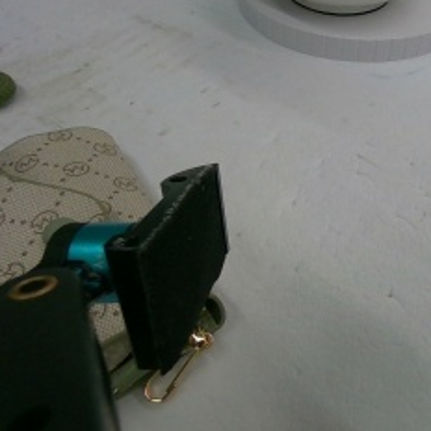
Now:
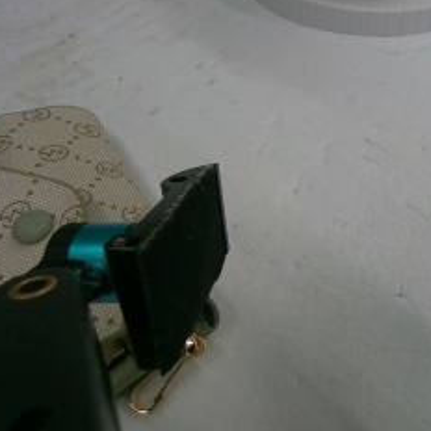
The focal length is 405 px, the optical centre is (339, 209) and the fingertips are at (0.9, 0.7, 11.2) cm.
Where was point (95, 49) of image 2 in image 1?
[108, 76]
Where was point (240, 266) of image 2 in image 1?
[244, 270]
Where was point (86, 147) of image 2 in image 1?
[104, 164]
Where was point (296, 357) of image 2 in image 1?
[295, 351]
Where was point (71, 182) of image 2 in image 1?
[93, 194]
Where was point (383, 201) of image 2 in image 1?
[374, 211]
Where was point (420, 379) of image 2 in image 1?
[409, 370]
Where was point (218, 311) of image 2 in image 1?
[224, 309]
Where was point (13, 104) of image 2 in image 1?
[35, 127]
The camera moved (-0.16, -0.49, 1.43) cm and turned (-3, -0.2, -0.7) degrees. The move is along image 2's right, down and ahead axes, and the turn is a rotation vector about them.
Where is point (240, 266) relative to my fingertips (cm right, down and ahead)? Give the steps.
Same point in image 1: (244, 270)
Lens distortion: small
Without the rotation = (244, 270) rotated by (3, 0.2, 0.7) degrees = (245, 247)
Shift in y = 247 − 266 = -19 px
Pixels from centre = 247 − 209 = 38 px
Depth = (focal length × move down − pixels from centre × move ahead) ÷ shift = (405 × (-0.49) − 38 × 1.43) ÷ (-19) = (-198.45 − 54.34) ÷ (-19) = -252.79 ÷ (-19) = 13.3 cm
Right of the camera = (x − centre x) × depth ÷ focal length = (240 − 339) × 13.3 ÷ 405 = -3.3 cm
Down from the camera = (y − centre y) × depth ÷ focal length = (266 − 209) × 13.3 ÷ 405 = 1.9 cm
From the fingertips = (right, down, depth) − fingertips = (-3.3, 1.9, 13.3) − (0.9, 0.7, 11.2) = (-4.2, 1.2, 2.1) cm
Would closing now pinch that exact spot? no
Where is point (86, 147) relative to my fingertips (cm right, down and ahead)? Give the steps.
Same point in image 1: (104, 164)
Lens distortion: small
Without the rotation = (104, 164) rotated by (3, 0.2, 0.7) degrees = (105, 140)
Shift in x = 105 − 86 = 19 px
Pixels from centre = 105 − 339 = -234 px
Depth = (focal length × move right − pixels from centre × move ahead) ÷ shift = (405 × (-0.16) − (-234) × 1.43) ÷ 19 = (-64.8 − (-334.62)) ÷ 19 = 269.82 ÷ 19 = 14.2 cm
Right of the camera = (x − centre x) × depth ÷ focal length = (86 − 339) × 14.2 ÷ 405 = -8.9 cm
Down from the camera = (y − centre y) × depth ÷ focal length = (147 − 209) × 14.2 ÷ 405 = -2.2 cm
From the fingertips = (right, down, depth) − fingertips = (-8.9, -2.2, 14.2) − (0.9, 0.7, 11.2) = (-9.8, -2.9, 3.0) cm
Would closing now pinch that exact spot? no
